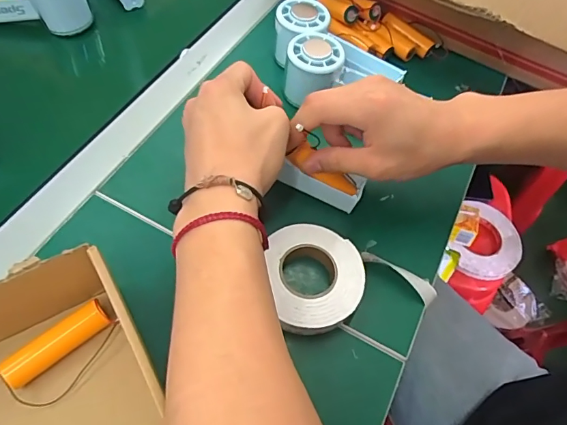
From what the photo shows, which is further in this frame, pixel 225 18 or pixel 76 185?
pixel 225 18

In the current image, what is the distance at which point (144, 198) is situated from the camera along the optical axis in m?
0.39

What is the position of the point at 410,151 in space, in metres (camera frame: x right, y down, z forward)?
(0.096, -0.047, 0.332)

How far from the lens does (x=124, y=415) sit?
29.9cm

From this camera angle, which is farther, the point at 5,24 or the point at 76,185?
the point at 5,24

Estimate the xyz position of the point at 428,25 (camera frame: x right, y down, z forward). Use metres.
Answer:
(0.176, -0.228, 0.531)

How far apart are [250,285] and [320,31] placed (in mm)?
319

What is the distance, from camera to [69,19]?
48.5 centimetres

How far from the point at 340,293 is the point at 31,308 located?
230mm

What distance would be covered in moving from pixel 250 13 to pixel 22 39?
0.27 metres

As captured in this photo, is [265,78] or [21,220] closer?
[21,220]

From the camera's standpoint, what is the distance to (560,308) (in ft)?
3.94

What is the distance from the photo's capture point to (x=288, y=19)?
0.46 metres

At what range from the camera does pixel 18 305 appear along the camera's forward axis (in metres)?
0.32

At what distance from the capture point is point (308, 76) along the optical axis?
42.2cm

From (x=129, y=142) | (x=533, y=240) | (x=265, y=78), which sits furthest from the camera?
(x=533, y=240)

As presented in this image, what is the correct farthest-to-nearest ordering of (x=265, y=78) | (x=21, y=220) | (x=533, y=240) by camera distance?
(x=533, y=240), (x=265, y=78), (x=21, y=220)

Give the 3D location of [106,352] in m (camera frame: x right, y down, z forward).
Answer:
(-0.127, 0.100, 0.313)

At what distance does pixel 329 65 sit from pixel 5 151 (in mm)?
546

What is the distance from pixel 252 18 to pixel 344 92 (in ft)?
0.93

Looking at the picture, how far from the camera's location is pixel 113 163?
426 millimetres

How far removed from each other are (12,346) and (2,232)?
0.10 m

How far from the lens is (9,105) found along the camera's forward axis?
0.66 meters
